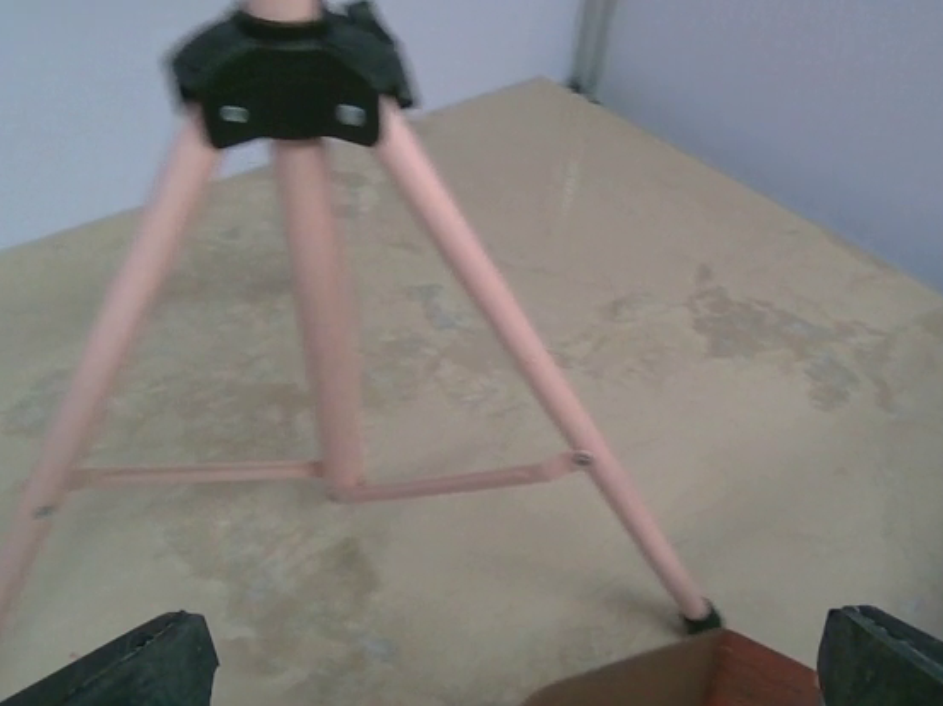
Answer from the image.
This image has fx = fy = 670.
**How do I get my jaws over to the pink leg located at (399, 152)? Need all three directions.**
35 millimeters left, 56 millimeters up, 141 millimeters forward

**Specify the displacement of the fingertips to the pink stand located at (302, 162), resolved along the gripper's left-right, up-down and forward-back axes.**
66 millimeters left, 52 millimeters up, 148 millimeters forward

